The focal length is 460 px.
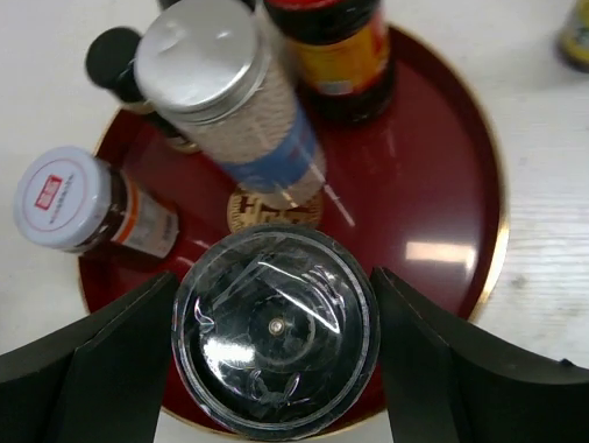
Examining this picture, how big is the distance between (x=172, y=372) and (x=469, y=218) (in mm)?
224

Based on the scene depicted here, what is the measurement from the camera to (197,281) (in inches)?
5.54

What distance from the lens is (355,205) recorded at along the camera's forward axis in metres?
0.315

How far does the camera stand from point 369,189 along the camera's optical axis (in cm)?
31.5

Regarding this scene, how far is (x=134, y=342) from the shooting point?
10.4 cm

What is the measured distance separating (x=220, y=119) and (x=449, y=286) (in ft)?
0.575

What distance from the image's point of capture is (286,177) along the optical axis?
0.273 m

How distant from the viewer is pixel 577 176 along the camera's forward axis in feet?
0.935

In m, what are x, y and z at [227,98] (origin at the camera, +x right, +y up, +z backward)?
(-0.028, 0.051, -0.189)

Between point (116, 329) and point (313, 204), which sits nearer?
point (116, 329)

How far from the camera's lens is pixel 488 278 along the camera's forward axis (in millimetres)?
261

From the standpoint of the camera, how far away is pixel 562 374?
0.064 m

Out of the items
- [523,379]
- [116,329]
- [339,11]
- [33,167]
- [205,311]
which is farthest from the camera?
[33,167]

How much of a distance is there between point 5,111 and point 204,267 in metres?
0.406

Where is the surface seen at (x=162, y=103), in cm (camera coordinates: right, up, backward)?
(-5.6, 5.0, -19.4)

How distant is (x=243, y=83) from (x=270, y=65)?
0.071 feet

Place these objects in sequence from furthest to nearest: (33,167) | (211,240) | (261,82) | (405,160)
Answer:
1. (211,240)
2. (405,160)
3. (33,167)
4. (261,82)

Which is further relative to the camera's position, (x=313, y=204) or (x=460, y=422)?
(x=313, y=204)

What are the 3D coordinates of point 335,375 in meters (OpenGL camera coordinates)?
(0.012, -0.044, -0.131)

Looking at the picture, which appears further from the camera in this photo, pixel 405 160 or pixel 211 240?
pixel 211 240

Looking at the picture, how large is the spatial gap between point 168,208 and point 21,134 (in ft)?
0.656

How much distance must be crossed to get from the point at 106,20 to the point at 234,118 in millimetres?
312

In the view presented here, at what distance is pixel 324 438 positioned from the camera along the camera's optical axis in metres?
0.284
